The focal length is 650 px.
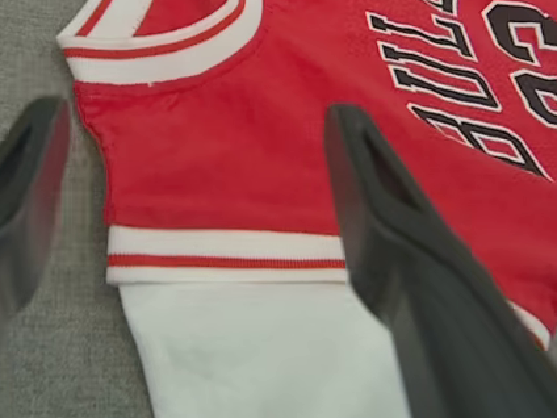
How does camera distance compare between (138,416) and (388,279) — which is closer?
(388,279)

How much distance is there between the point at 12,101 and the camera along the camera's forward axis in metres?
0.189

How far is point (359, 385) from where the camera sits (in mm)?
195

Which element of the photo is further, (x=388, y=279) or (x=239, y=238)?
(x=239, y=238)

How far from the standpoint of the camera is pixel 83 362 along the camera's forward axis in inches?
6.69

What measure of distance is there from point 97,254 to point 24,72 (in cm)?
6.5

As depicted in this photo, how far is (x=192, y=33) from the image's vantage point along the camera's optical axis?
8.81 inches

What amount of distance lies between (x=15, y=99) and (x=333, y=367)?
123 millimetres

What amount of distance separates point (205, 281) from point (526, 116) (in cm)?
17.8

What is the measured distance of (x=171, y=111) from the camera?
0.689 ft

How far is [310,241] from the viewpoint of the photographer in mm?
210

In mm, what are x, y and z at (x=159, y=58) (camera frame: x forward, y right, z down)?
(214, -40, -51)

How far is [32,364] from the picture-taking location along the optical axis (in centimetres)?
16.3

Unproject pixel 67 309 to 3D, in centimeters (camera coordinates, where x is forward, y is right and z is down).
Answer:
(17.3, -5.6, 2.7)

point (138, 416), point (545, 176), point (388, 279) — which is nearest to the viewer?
point (388, 279)

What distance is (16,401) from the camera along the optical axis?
159 millimetres

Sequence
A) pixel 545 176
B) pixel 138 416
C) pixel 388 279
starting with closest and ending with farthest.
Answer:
pixel 388 279, pixel 138 416, pixel 545 176

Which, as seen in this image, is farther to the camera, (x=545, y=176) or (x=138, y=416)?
(x=545, y=176)

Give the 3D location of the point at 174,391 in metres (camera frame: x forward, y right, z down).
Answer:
(0.176, -0.028, 0.047)

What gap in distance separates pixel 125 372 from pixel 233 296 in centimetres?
3.7

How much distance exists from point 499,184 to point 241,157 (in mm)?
106

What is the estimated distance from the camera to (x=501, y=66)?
0.312 meters
